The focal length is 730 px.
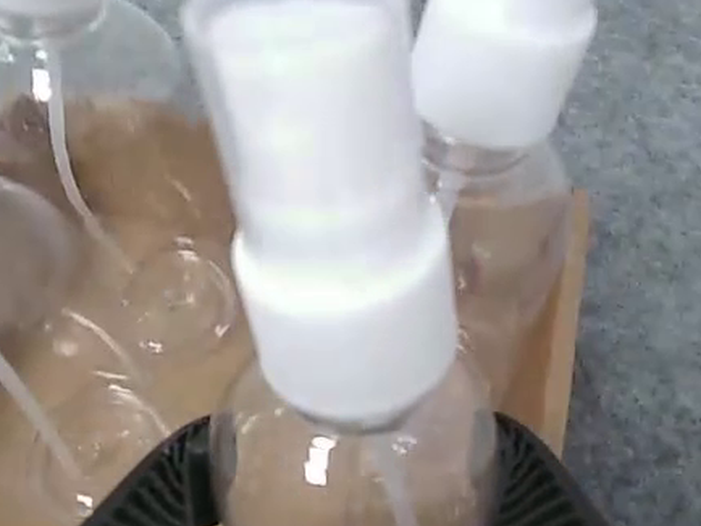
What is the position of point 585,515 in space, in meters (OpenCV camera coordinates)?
(0.033, 0.036, 0.101)

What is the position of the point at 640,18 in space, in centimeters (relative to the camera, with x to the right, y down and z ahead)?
(13.8, -11.6, 34.8)

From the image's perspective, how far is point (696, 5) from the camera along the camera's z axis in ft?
1.15

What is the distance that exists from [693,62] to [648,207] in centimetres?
9.2

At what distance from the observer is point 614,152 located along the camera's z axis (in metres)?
0.31

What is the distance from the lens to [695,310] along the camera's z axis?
25.9 centimetres

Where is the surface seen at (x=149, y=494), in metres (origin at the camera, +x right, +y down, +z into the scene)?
(-0.030, 0.035, 0.109)

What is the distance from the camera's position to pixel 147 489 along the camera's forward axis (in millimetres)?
110

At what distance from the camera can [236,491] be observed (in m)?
0.11

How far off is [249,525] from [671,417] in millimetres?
170

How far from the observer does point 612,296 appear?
0.26 meters

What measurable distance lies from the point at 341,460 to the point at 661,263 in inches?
8.26

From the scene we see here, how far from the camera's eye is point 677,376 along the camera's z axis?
24.1 cm

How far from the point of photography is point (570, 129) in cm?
31.1

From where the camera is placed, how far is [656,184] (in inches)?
11.76
